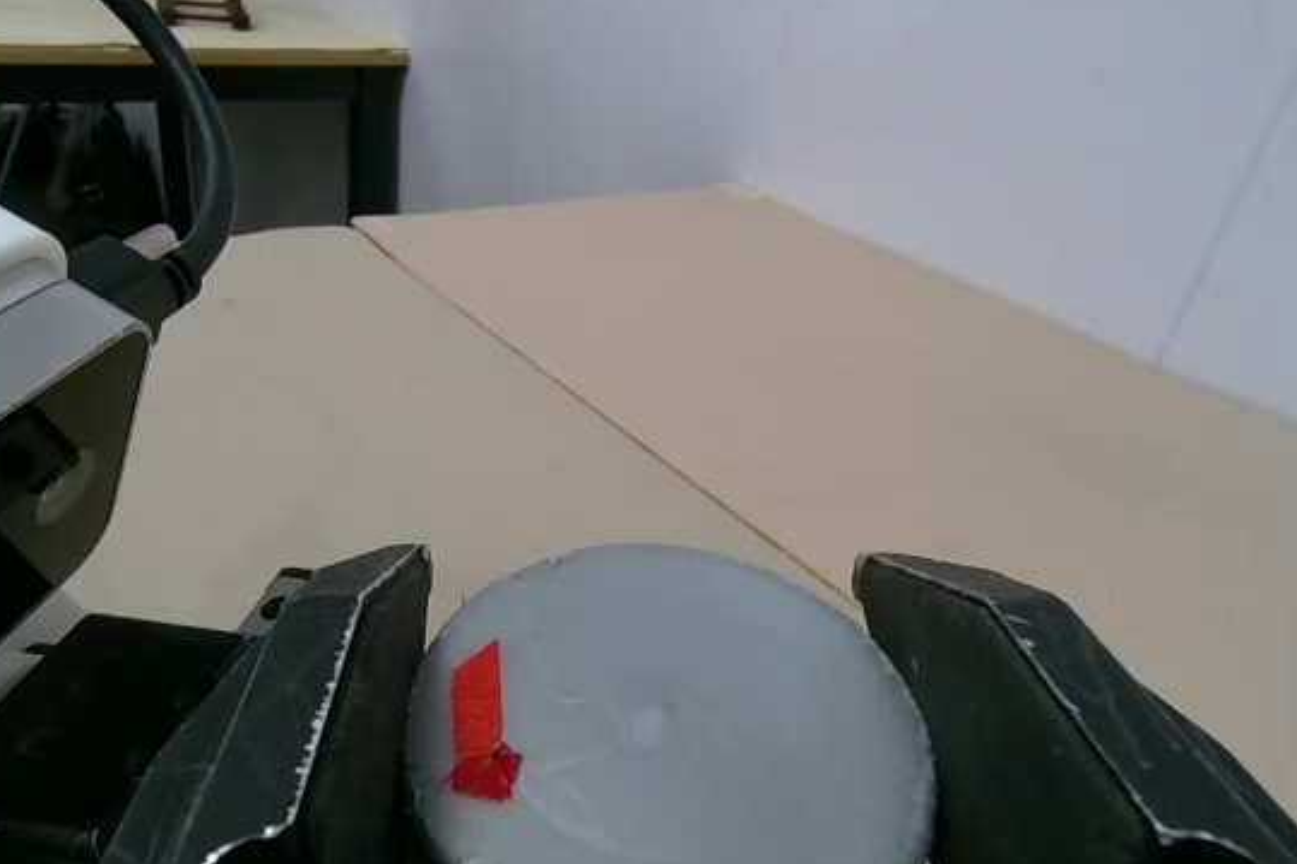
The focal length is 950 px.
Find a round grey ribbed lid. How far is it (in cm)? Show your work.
Pixel: (672, 766)
Edges: (409, 778), (932, 786)
Size in pixels = sqrt((932 - 409)**2 + (786 - 778)**2) = 523 px
Physical size ~ 4.3 cm
Distance = focal length * physical size / size in pixels = 950 * 4.3 / 523 = 7.8 cm
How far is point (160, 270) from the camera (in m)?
0.13
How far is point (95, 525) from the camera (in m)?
0.12
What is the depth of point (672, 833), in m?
0.07
